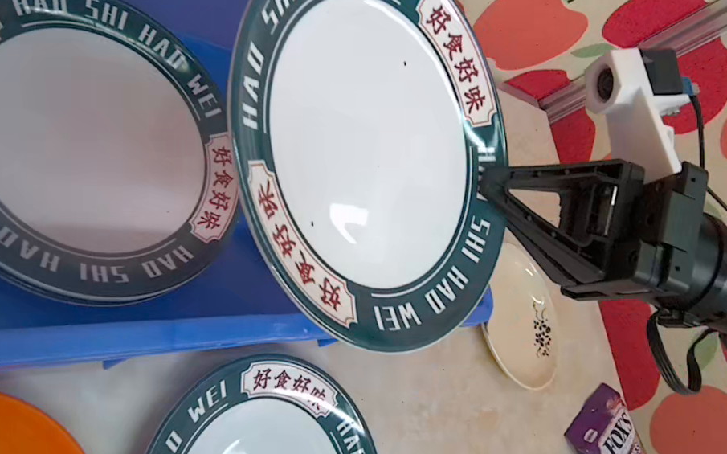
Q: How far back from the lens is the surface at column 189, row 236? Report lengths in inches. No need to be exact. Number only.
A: 13
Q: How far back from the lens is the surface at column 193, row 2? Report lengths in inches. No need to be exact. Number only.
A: 15
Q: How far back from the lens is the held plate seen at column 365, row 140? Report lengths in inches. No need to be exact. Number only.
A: 10
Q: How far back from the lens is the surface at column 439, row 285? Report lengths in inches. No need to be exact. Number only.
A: 11
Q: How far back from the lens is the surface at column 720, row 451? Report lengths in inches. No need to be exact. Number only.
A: 28
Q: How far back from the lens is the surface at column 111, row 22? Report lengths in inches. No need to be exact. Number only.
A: 13
